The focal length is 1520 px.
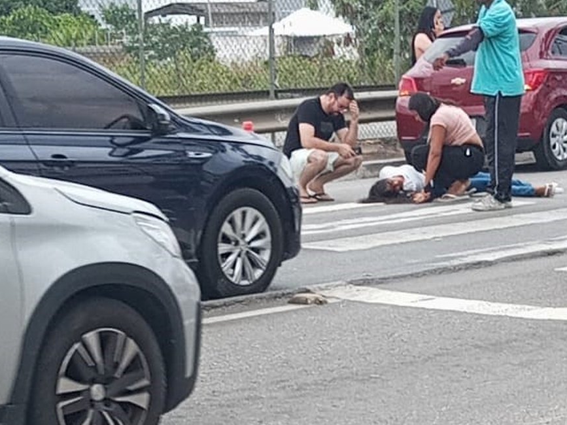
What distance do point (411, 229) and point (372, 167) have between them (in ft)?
18.2

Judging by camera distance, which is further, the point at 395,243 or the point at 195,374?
the point at 395,243

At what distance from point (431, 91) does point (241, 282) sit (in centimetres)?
806

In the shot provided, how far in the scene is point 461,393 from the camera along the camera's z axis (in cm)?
681

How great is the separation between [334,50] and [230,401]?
1340cm

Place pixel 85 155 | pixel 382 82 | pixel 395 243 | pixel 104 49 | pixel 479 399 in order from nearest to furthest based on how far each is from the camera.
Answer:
pixel 479 399
pixel 85 155
pixel 395 243
pixel 104 49
pixel 382 82

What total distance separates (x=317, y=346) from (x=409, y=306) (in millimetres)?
1186

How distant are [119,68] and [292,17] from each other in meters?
3.40

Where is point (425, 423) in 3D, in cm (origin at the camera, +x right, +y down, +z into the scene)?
(59, 88, 633)

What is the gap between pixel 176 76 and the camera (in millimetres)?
17512

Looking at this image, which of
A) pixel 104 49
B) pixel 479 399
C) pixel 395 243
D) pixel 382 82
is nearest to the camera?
pixel 479 399

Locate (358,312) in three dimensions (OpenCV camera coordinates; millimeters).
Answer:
(434, 579, 8790)

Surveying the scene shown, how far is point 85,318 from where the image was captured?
538 cm

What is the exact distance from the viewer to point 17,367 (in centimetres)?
513

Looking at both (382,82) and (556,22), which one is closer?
(556,22)

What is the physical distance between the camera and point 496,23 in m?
13.5

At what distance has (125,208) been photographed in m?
5.67

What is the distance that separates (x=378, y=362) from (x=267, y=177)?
210cm

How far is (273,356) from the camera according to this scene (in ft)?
25.2

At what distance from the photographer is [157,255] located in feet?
18.6

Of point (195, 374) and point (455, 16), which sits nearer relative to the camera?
point (195, 374)

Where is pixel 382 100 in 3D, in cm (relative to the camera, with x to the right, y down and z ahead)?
(124, -140, 1904)

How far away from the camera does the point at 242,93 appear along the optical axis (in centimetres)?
1845
